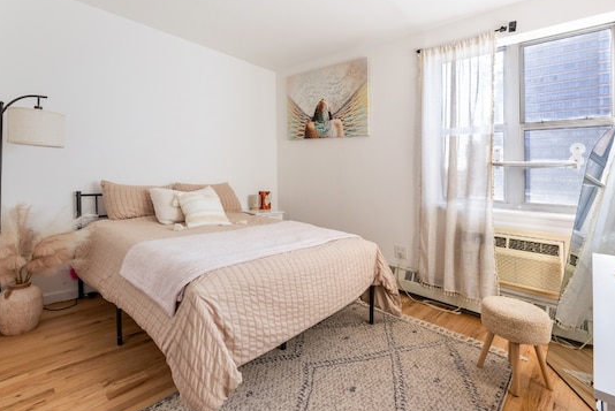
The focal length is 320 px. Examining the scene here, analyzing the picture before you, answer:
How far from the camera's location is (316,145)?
12.4 ft

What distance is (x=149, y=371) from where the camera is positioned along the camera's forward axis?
1.77 metres

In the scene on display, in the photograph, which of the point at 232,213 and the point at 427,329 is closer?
the point at 427,329

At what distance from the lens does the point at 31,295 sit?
7.06ft

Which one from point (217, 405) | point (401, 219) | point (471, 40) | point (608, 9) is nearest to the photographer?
point (217, 405)

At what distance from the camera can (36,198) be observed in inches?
99.1

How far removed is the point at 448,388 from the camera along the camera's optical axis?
5.39 ft

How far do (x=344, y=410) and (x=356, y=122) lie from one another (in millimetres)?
2620

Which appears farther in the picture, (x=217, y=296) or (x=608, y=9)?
(x=608, y=9)

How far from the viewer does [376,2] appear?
249 centimetres

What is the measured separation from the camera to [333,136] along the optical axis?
3545 mm

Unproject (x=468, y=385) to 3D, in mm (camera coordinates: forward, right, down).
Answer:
(1668, 854, 954)

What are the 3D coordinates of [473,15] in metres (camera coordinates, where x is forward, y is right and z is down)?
(2.61, 1.36, -1.55)

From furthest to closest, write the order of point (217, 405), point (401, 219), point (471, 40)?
1. point (401, 219)
2. point (471, 40)
3. point (217, 405)

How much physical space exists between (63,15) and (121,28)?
0.42 meters

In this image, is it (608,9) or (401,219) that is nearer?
(608,9)

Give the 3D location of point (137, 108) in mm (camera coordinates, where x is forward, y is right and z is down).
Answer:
(3035, -1603, -913)

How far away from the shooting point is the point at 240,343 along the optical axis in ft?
4.62

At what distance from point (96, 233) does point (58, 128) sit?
2.51 feet

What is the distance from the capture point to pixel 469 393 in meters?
1.61

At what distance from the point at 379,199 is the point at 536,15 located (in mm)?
1854

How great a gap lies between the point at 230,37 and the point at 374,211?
227cm

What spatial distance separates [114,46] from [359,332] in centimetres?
318
